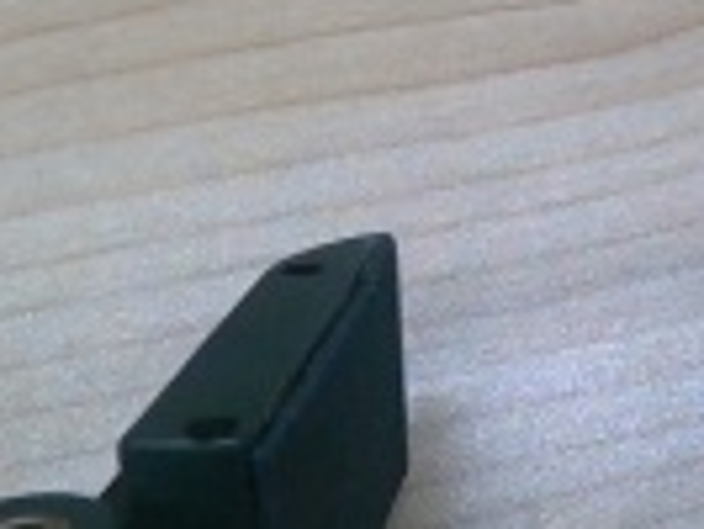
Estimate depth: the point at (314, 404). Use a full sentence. The point at (314, 404) has a depth from the camera of 73 millimetres.
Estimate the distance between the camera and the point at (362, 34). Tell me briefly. The depth of the point at (362, 34) is 136 millimetres.
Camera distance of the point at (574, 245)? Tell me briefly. The point at (574, 245) is at a depth of 117 millimetres.
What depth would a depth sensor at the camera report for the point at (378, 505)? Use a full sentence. The point at (378, 505) has a depth from the camera of 87 millimetres.
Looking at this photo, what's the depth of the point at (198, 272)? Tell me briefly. The depth of the point at (198, 272) is 124 millimetres.
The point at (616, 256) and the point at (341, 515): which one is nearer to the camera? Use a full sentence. Of the point at (616, 256) and the point at (341, 515), the one in front from the camera's view is the point at (341, 515).
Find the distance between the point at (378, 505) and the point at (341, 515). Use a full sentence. The point at (378, 505) and the point at (341, 515) sit about 10 millimetres from each other.
